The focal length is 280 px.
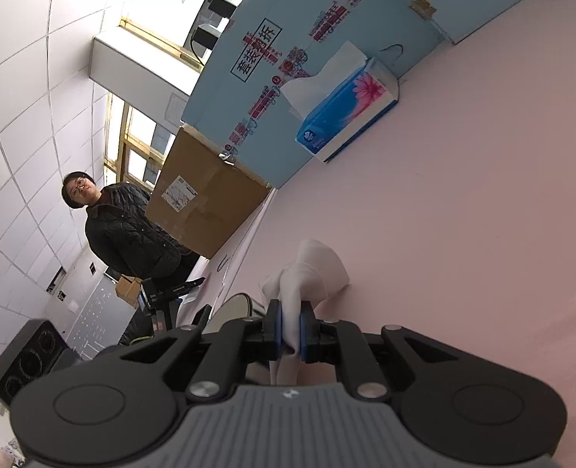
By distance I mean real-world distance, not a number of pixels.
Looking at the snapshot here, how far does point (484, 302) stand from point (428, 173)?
0.114 meters

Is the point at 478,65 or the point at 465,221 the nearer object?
the point at 465,221

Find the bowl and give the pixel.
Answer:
(234, 306)

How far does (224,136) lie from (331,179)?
1.030ft

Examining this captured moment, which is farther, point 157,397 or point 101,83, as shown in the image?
point 101,83

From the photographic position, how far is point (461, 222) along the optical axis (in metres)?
0.130

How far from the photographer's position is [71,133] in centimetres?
228.3

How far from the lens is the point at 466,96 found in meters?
0.183

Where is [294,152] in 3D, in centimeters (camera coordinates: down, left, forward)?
(-16.1, -1.3, 54.6)

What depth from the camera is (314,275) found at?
0.471 ft

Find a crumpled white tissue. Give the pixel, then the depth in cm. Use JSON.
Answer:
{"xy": [308, 271], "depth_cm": 14.4}

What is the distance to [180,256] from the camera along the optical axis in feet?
4.596

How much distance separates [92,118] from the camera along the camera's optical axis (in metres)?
2.522

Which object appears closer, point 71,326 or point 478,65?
point 478,65

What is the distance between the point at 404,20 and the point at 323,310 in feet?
1.310

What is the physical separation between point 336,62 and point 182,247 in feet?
4.158

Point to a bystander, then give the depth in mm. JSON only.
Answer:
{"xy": [120, 228], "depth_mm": 1285}

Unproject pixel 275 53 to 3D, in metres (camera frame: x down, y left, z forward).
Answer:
(-0.299, 0.020, 0.404)

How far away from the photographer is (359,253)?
20.2 cm

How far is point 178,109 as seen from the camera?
6.816 feet
